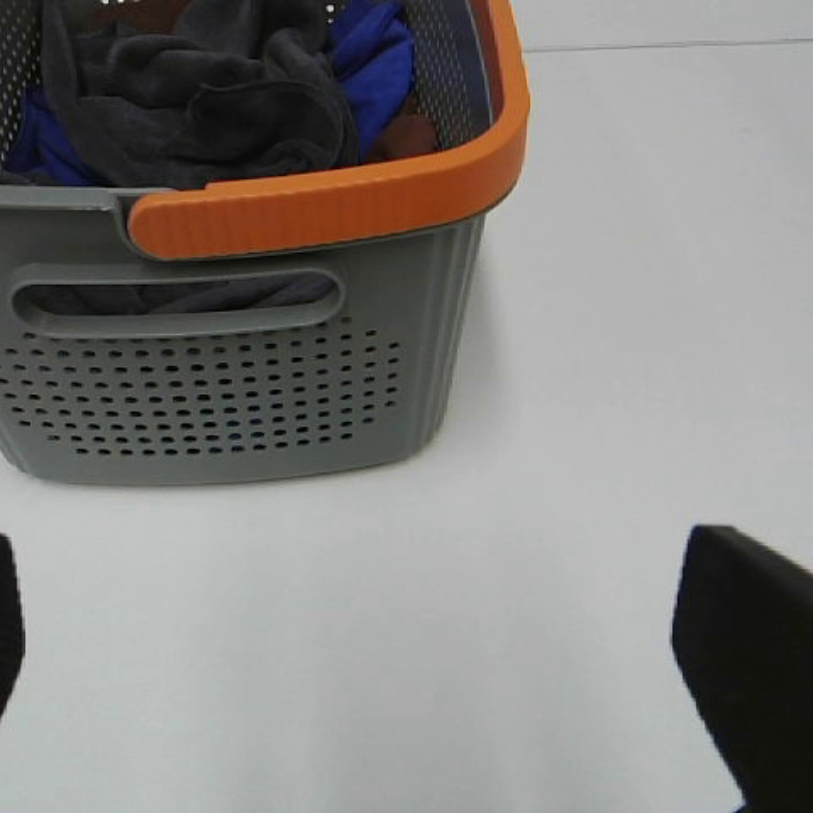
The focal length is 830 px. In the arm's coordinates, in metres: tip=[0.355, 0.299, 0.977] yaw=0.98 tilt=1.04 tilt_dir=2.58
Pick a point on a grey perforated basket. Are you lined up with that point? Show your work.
Grey perforated basket: pixel (217, 373)
Going straight down, the gripper lands: below the image
Offset right in the image ≈ -0.056 m
Offset up in the image ≈ 0.163 m
Image right, in the arm's axes = (cos(yaw), sin(yaw)) = (cos(0.98), sin(0.98)) = (0.557, 0.830)
Image up, in the arm's axes = (-sin(yaw), cos(yaw)) = (-0.830, 0.557)
Move = offset right · image right + offset up · image up = -0.056 · (0.557, 0.830) + 0.163 · (-0.830, 0.557) = (-0.166, 0.044) m
Target = tip + move = (0.355, 0.299) + (-0.166, 0.044) = (0.189, 0.343) m
Length of the move = √((-0.166)² + 0.044²) = 0.172 m
Lined up (within 0.02 m)? 0.172 ≥ 0.02, so no
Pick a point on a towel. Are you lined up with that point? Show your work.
Towel: pixel (200, 95)
Going straight down, the gripper lands: below the image
Offset right in the image ≈ -0.087 m
Offset up in the image ≈ 0.368 m
Image right, in the arm's axes = (cos(yaw), sin(yaw)) = (cos(0.98), sin(0.98)) = (0.557, 0.830)
Image up, in the arm's axes = (-sin(yaw), cos(yaw)) = (-0.830, 0.557)
Move = offset right · image right + offset up · image up = -0.087 · (0.557, 0.830) + 0.368 · (-0.830, 0.557) = (-0.354, 0.133) m
Target = tip + move = (0.355, 0.299) + (-0.354, 0.133) = (0.001, 0.432) m
Length of the move = √((-0.354)² + 0.133²) = 0.378 m
Lined up (within 0.02 m)? 0.378 ≥ 0.02, so no
